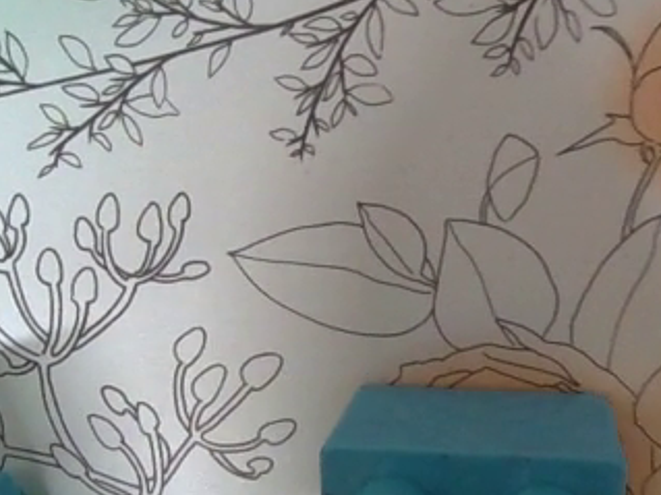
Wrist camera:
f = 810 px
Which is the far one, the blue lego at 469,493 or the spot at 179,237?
the spot at 179,237
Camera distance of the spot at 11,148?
approx. 0.109 m
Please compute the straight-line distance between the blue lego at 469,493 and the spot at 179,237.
approx. 0.049 m
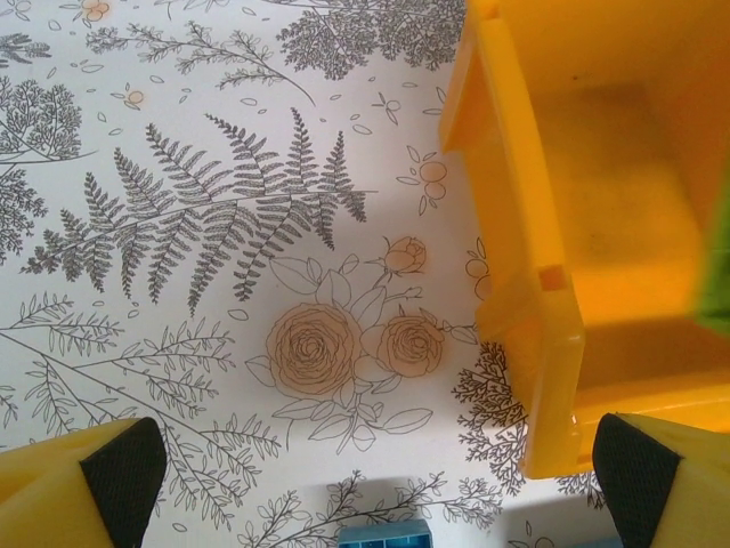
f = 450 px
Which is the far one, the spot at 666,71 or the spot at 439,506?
the spot at 666,71
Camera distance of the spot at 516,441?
approx. 0.176 m
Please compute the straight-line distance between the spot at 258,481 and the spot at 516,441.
approx. 0.103 m
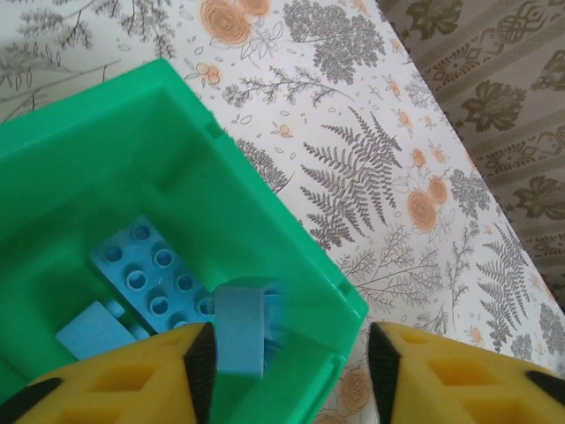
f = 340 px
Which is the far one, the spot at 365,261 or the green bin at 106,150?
the spot at 365,261
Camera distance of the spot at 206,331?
approx. 0.085 m
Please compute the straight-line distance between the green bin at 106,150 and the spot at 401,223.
approx. 0.246 m
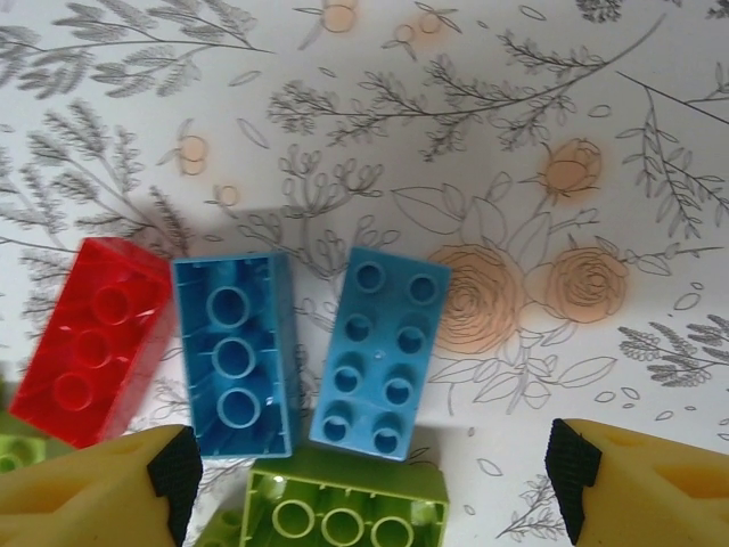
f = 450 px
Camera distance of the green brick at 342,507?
approx. 0.139 m
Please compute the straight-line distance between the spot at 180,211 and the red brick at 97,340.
approx. 0.051 m
